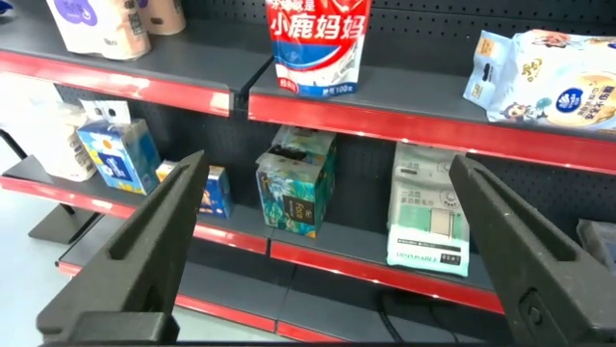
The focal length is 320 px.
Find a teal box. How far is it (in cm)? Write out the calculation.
Location: (118, 144)
Edge pixels: (109, 122), (138, 193)
Apparent size = sqrt((138 - 109)**2 + (193 - 122)**2) = 77 px
Real size ~ 18.6 cm
Distance from the camera = focal length * real size / apparent size = 320 * 18.6 / 77 = 77.3 cm
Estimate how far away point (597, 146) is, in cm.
41.2
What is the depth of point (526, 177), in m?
0.800
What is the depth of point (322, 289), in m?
1.026
